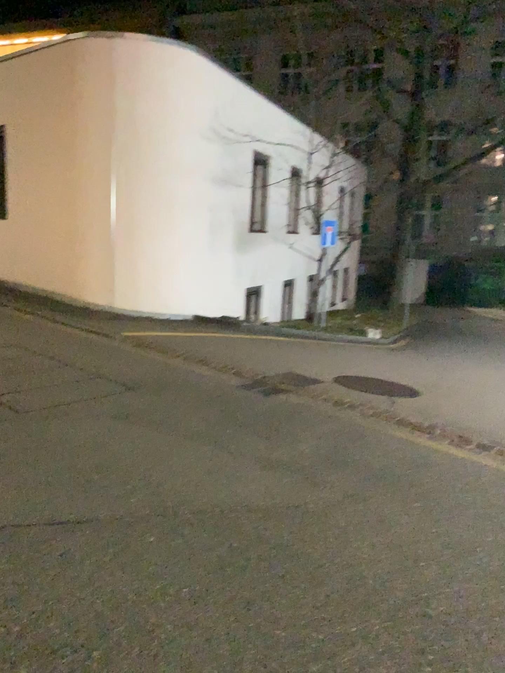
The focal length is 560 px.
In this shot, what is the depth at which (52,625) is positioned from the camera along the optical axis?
2.21m

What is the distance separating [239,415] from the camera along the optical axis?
4930 mm

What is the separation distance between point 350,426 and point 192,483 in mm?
1855

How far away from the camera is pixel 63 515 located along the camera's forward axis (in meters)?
3.02

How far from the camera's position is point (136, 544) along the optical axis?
9.24 feet

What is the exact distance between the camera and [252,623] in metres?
2.33

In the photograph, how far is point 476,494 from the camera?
12.4 ft

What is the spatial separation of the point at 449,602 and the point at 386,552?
0.43 meters

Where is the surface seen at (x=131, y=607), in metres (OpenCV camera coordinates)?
(-0.51, 1.17, 2.35)

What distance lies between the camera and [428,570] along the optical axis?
2848 millimetres

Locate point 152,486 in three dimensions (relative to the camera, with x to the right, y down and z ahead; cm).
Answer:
(-61, 97, 346)

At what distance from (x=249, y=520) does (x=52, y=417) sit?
6.57ft

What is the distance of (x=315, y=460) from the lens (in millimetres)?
4113

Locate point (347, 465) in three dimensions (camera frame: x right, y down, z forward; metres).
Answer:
(0.70, 0.99, 4.07)

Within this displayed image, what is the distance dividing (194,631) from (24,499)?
1.39 meters

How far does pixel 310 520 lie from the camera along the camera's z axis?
323 cm
